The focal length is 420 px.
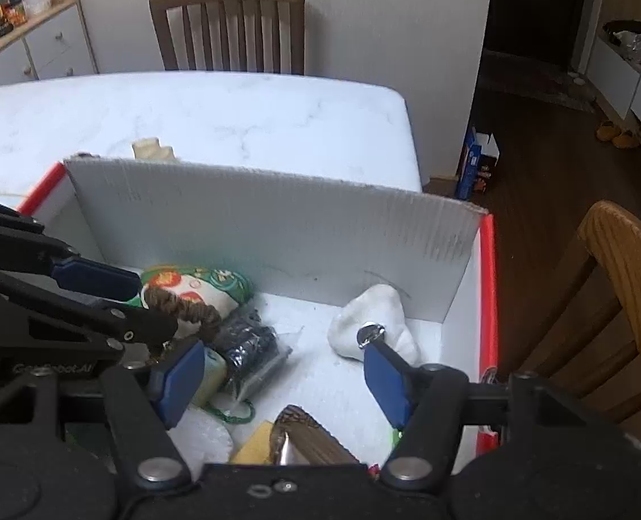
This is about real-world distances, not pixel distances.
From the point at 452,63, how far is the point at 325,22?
399mm

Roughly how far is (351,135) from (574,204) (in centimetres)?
149.3

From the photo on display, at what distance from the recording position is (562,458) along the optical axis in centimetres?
5.7

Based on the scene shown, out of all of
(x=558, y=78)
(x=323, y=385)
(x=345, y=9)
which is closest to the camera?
(x=323, y=385)

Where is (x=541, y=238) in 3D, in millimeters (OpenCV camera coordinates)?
(811, -75, 1405)

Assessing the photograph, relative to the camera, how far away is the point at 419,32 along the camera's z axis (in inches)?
42.65

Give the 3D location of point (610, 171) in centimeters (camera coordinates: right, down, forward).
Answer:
(144.2, -42.2, 170.8)

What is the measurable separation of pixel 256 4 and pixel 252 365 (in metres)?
1.107

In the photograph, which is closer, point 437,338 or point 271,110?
point 437,338

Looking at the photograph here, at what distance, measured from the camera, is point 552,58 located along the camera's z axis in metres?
2.356

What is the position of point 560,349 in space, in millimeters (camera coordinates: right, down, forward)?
(304, 114, 466)

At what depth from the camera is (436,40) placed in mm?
1095

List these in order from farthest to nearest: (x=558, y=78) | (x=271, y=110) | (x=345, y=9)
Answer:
(x=558, y=78)
(x=345, y=9)
(x=271, y=110)

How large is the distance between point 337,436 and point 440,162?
4.357 feet

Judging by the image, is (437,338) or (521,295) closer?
(437,338)

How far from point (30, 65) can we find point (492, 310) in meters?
1.300

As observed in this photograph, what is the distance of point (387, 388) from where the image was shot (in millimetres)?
112

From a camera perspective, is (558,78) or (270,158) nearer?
(270,158)

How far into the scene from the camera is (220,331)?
0.811 feet

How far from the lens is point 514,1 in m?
2.109

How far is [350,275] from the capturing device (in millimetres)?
278

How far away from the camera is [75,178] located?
0.258 m

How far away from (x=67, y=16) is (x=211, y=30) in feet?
1.631
